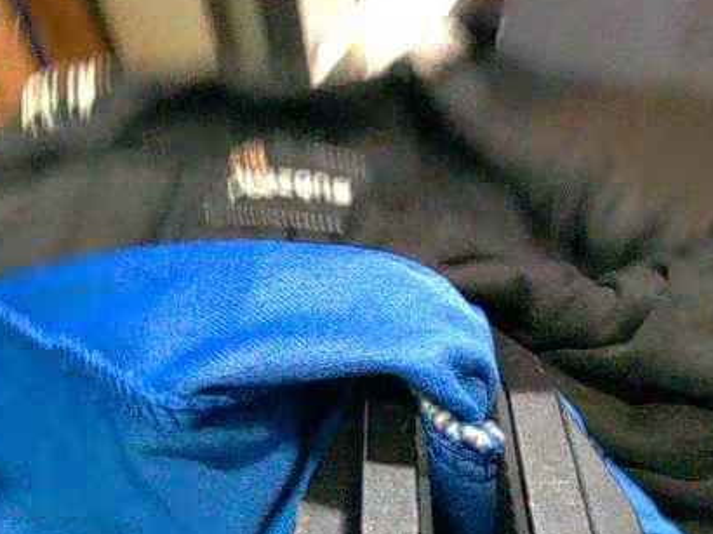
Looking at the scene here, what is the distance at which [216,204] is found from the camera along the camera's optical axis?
0.591 ft

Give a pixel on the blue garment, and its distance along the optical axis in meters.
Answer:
(209, 373), 0.086 meters

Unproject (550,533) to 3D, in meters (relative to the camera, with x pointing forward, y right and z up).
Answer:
(0.068, 0.019, -0.026)

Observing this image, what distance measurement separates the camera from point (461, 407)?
0.254 feet

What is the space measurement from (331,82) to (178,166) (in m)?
0.048

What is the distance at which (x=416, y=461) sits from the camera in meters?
0.075

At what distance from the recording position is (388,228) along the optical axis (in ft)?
0.548

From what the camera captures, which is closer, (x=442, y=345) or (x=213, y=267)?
(x=442, y=345)

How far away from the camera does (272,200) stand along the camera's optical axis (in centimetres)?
17.4

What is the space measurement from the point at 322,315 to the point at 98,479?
6.1 centimetres

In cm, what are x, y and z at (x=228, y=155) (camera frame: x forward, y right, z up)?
(18.6, -3.4, 2.9)

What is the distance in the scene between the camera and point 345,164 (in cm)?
17.3

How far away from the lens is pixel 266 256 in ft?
0.324

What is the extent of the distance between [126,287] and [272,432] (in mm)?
32

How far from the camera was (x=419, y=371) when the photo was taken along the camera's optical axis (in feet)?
0.254

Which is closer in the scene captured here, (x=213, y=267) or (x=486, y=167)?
(x=213, y=267)

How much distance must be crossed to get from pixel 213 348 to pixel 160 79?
138 millimetres
